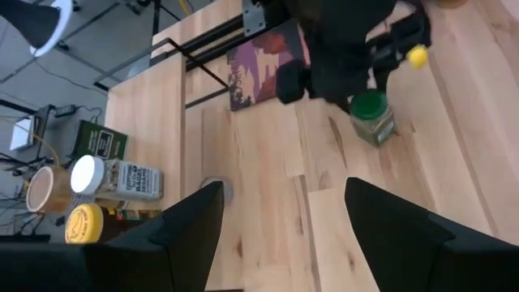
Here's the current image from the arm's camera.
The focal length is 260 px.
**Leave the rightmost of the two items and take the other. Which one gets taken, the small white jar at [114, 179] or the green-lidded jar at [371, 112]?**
the small white jar

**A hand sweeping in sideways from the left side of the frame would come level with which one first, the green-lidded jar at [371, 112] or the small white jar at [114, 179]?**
the small white jar

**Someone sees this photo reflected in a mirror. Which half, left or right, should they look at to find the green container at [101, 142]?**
right

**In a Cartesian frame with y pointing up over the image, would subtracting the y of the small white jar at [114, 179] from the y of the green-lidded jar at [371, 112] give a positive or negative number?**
positive

